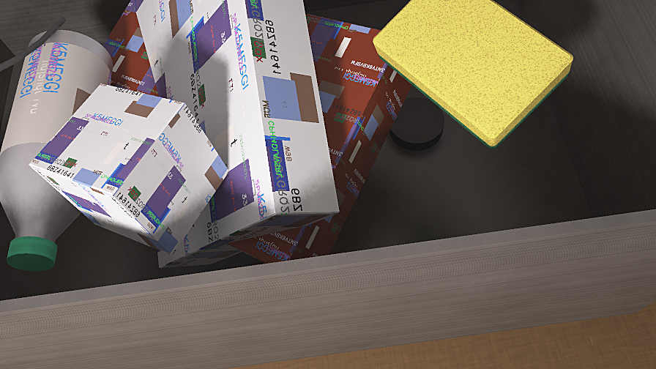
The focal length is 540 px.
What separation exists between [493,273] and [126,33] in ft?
1.340

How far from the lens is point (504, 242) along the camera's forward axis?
0.267 meters

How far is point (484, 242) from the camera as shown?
267 mm

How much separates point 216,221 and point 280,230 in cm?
4.6

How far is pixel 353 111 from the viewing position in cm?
40.1

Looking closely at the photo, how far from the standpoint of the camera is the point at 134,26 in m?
0.522

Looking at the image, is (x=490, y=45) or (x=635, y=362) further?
(x=635, y=362)

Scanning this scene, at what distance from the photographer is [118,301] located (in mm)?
278

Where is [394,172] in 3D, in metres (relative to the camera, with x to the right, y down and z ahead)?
(0.065, -0.012, 0.535)

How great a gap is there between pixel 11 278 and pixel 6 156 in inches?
7.13

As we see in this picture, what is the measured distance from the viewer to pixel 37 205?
1.256 feet

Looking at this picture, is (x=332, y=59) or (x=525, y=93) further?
(x=332, y=59)

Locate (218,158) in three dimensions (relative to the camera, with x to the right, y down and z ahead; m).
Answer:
(-0.072, -0.017, 0.359)

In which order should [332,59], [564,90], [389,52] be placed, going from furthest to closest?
[564,90] > [332,59] > [389,52]

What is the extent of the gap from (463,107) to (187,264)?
272mm

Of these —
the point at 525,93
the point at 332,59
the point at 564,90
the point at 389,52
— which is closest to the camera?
the point at 525,93

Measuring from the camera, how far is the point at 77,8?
60.1cm

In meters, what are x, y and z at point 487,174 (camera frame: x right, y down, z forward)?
(0.154, -0.010, 0.525)

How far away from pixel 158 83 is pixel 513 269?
0.336m

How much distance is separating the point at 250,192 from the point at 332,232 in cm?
9.6

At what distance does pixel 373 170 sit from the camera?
1.766 ft

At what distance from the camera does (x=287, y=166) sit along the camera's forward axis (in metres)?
0.340

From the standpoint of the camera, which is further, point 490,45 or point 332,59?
point 332,59
